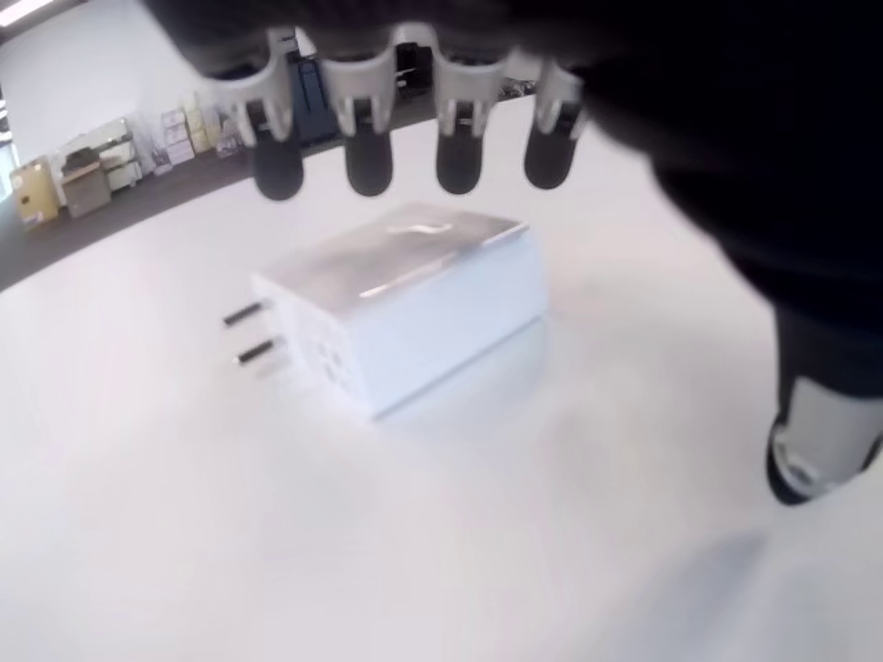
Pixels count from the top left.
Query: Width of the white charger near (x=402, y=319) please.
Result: ~7.1 centimetres.
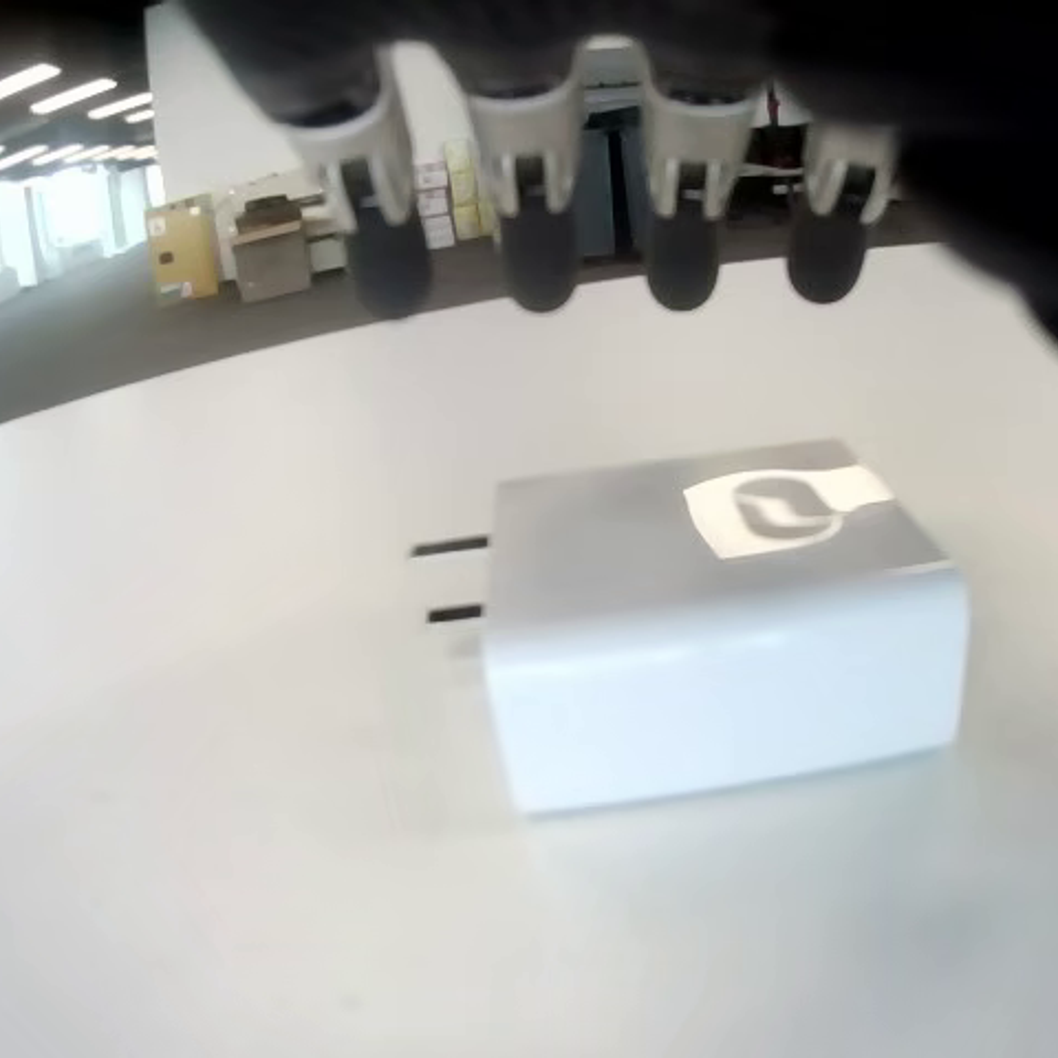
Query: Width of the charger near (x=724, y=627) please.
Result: ~6.4 centimetres.
